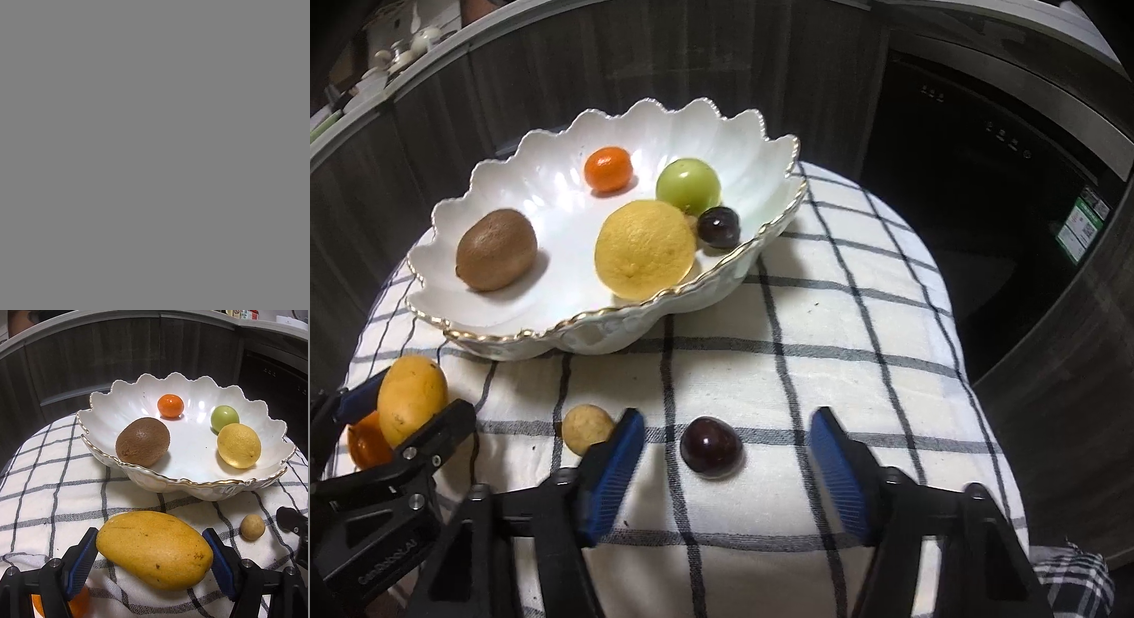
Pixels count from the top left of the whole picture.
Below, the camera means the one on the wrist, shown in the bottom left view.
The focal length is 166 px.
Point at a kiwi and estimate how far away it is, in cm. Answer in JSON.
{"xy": [143, 442], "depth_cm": 15.9}
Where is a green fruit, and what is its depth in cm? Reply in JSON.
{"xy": [225, 418], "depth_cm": 21.6}
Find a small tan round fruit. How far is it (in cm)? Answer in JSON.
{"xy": [252, 527], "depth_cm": 13.3}
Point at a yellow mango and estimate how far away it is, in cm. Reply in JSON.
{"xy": [153, 550], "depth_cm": 8.3}
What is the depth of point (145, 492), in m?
0.18
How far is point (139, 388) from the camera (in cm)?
27.4
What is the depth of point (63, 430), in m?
0.28
